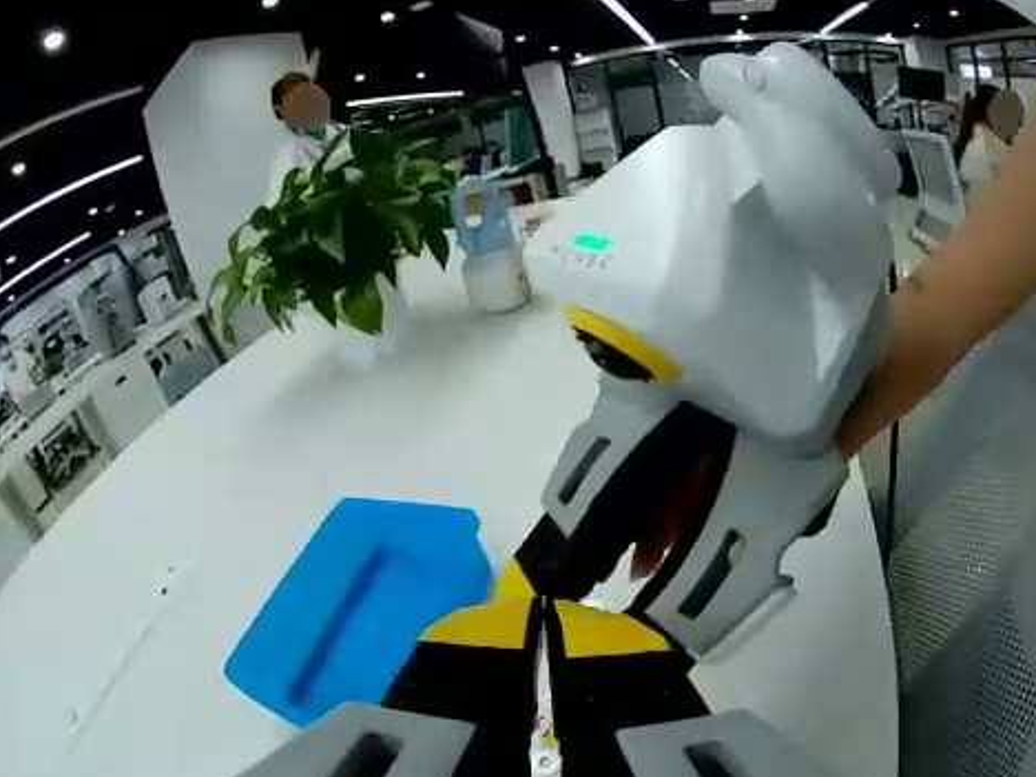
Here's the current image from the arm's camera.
1. To pick up the white jug-like vessel, how wide is it across in mm?
87 mm.
2. How much distance separates the camera from the white jug-like vessel in mm?
678 mm.
